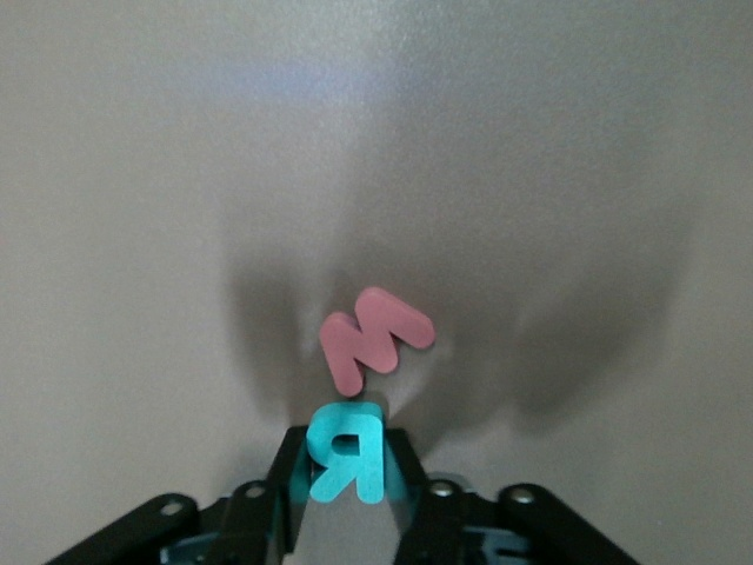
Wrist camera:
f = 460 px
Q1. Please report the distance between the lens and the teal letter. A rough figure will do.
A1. 6 inches

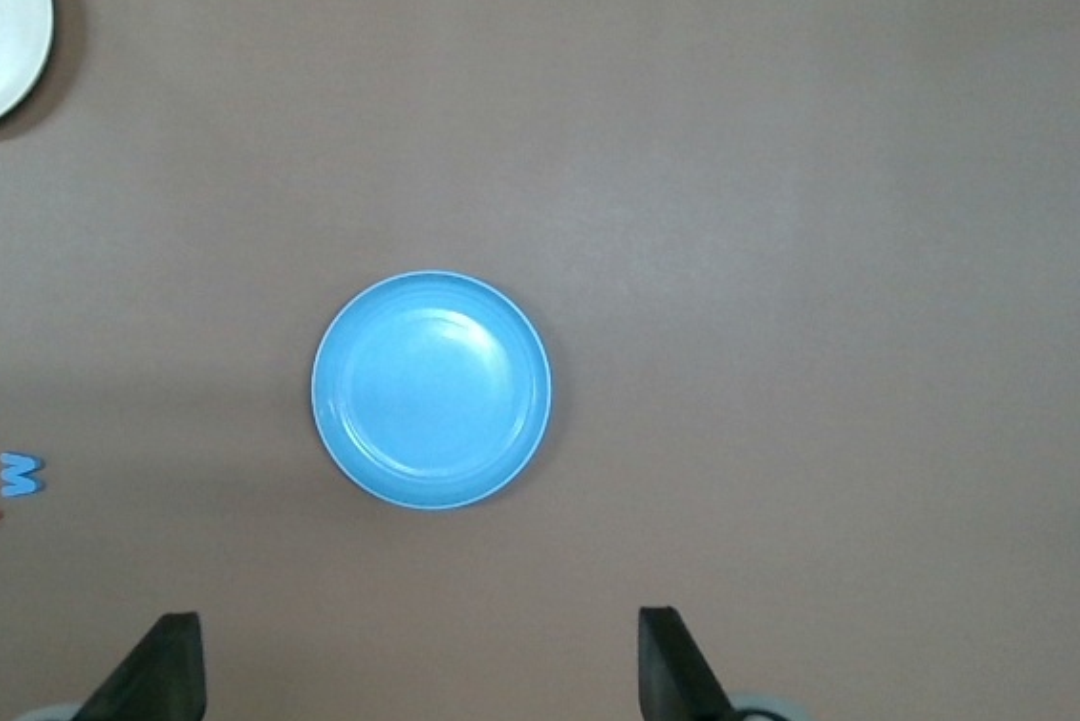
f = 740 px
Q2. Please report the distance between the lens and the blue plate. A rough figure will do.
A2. 25 inches

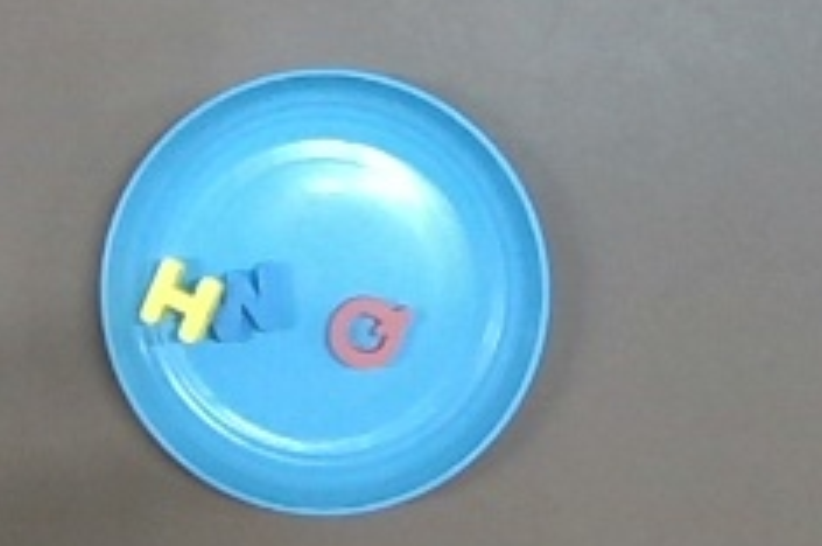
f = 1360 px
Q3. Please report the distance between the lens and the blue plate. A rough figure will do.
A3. 24 inches

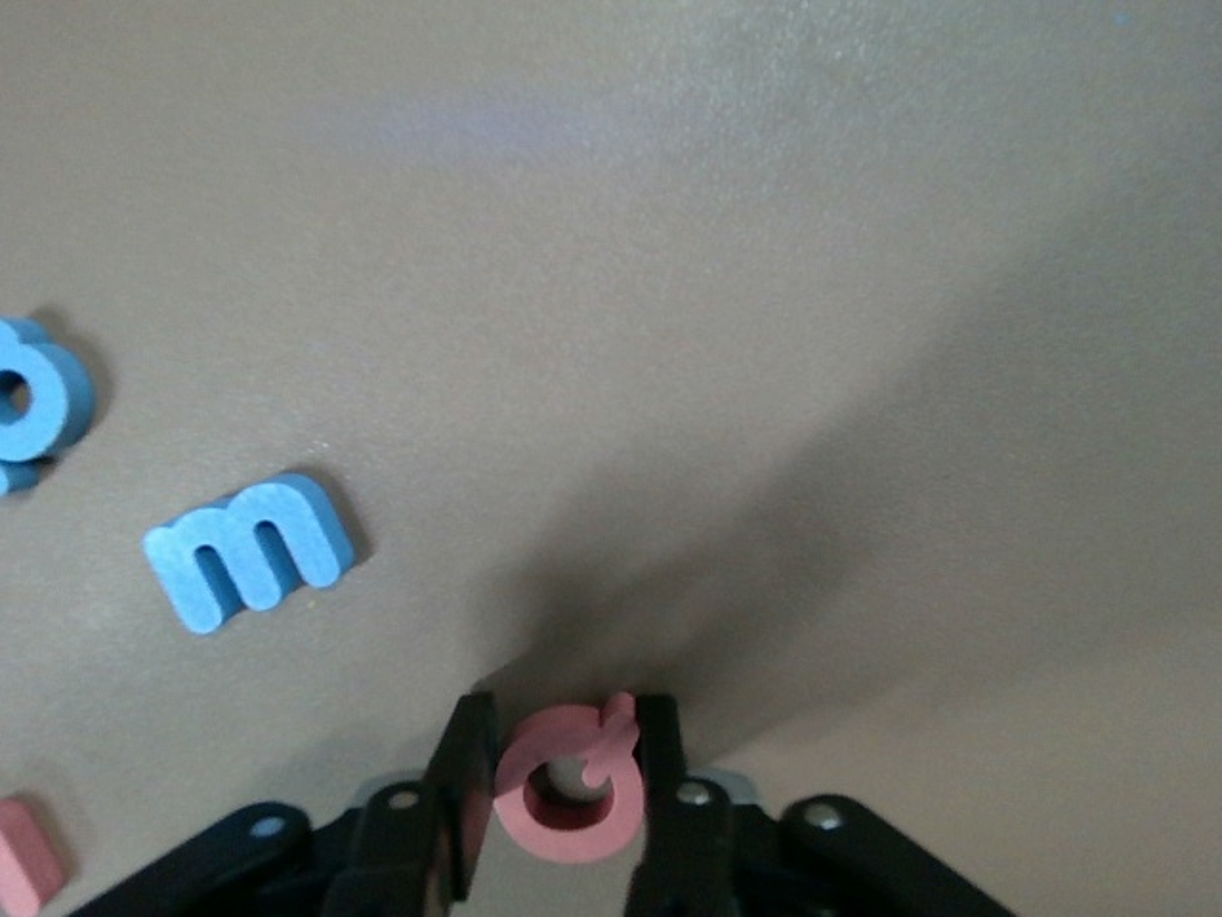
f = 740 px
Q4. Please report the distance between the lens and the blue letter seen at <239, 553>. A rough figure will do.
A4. 6 inches

